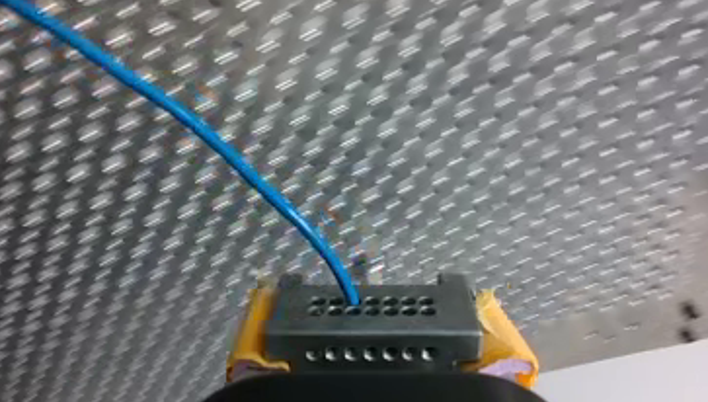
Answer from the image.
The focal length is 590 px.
**distance from camera to the perforated table at (549, 123)? No need to be exact.**
0.30 metres

**Depth to point (619, 41), please. No need to be exact.**
0.28 metres

**quick q: point (114, 135) under 0.13 metres from the cam? Write 1 for yes and 0 for no.**
0

**Point (463, 43) vs point (90, 287): is the first one farther from the camera? Write 1 for yes and 0 for no.**
0

**How far back from the lens is point (529, 121)? No need to be exact.**
0.30 metres

**Can you see whether point (223, 264) or point (197, 49) is farther from the camera?**
point (223, 264)

